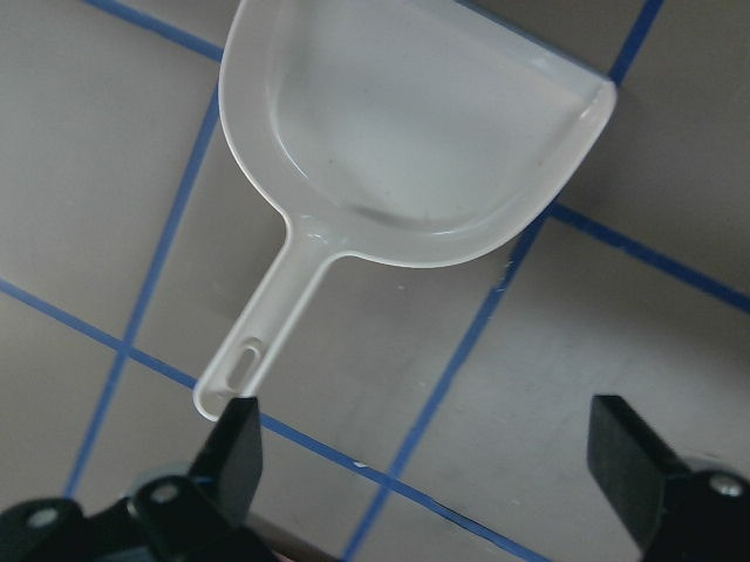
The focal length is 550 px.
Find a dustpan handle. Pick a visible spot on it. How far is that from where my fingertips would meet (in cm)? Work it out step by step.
Where the fingertips would meet: at (424, 411), depth ~ 15.9 cm
Dustpan handle: at (266, 319), depth ~ 34.5 cm
Ahead = object depth - fingertip depth = 34.5 - 15.9 = 18.6 cm
Right of the fingertips ~ -8.6 cm
Down from the fingertips ~ -1.3 cm
Straight-line distance = sqrt(ahead**2 + right**2 + down**2) = sqrt(18.6**2 + (-8.6)**2 + (-1.3)**2) = 20.5 cm
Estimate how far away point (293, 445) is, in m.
0.434
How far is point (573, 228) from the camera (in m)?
0.371
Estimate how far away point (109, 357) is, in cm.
44.0
